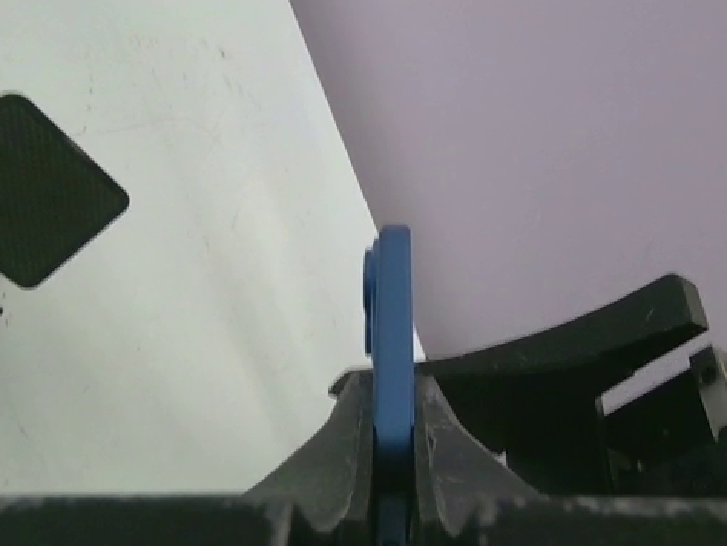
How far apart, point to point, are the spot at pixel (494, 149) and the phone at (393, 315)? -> 679 millimetres
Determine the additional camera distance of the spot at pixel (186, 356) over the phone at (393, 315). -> 351 millimetres
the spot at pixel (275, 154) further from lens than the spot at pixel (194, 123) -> yes
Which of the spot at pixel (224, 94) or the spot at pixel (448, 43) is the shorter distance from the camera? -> the spot at pixel (224, 94)
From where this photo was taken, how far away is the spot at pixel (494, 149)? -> 750 millimetres
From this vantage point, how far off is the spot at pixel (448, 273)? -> 814 millimetres
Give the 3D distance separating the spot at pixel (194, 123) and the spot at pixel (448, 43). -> 356 millimetres
